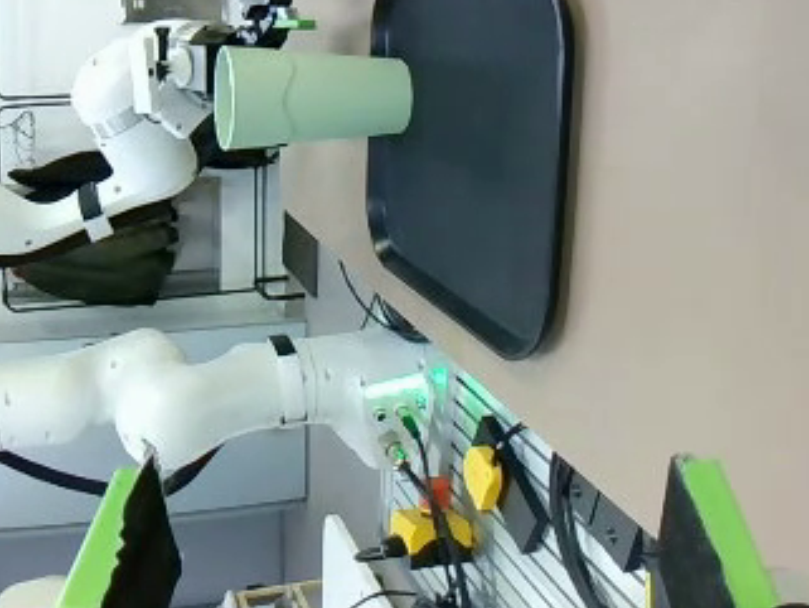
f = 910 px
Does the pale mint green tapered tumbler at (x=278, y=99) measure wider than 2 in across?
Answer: yes
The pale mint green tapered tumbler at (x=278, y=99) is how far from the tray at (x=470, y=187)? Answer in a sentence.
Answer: The distance from the tray at (x=470, y=187) to the pale mint green tapered tumbler at (x=278, y=99) is 17.0 cm.
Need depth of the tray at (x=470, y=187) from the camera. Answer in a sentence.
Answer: In camera coordinates, the tray at (x=470, y=187) has a depth of 67.7 cm.
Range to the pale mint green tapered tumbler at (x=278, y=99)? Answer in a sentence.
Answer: The distance between the lens and the pale mint green tapered tumbler at (x=278, y=99) is 71.7 cm.
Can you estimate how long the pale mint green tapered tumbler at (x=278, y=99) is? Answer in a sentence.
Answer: The overall length of the pale mint green tapered tumbler at (x=278, y=99) works out to 16.5 cm.
